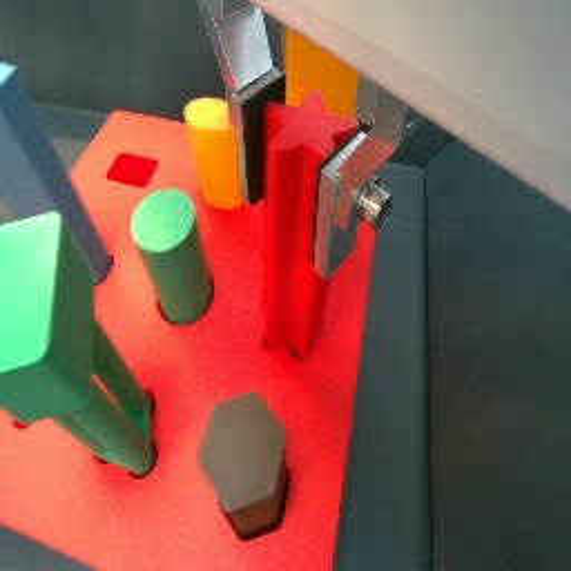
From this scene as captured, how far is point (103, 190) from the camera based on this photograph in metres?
0.257

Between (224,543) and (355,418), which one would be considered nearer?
(224,543)

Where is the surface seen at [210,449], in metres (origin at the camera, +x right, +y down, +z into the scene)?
(-0.025, 0.045, 0.127)

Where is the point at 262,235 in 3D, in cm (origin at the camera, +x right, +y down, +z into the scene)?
(-1.2, -2.5, 23.6)

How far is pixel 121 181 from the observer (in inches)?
10.35

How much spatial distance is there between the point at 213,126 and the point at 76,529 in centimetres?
17.3

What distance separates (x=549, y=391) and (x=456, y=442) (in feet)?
0.174

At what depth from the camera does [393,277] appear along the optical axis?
0.279 metres

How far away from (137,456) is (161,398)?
0.032 meters

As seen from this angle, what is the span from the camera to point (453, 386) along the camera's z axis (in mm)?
221

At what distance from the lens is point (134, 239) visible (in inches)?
6.68

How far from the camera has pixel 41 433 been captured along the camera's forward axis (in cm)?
18.0

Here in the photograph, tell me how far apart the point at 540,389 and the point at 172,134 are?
11.05 inches

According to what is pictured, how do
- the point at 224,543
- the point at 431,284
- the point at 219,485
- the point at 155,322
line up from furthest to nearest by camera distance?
the point at 431,284, the point at 155,322, the point at 224,543, the point at 219,485

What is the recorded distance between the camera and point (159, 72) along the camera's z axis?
0.342m

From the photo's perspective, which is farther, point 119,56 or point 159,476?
point 119,56

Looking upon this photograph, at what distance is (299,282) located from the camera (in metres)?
0.168

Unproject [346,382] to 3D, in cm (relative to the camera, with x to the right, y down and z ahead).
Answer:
(3.7, 4.0, 19.1)

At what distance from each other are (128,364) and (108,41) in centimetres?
26.7

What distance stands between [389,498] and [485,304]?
0.112 meters

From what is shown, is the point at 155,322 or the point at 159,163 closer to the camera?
the point at 155,322

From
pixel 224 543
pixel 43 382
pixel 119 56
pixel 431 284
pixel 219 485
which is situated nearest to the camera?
pixel 43 382

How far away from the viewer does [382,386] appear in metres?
0.240
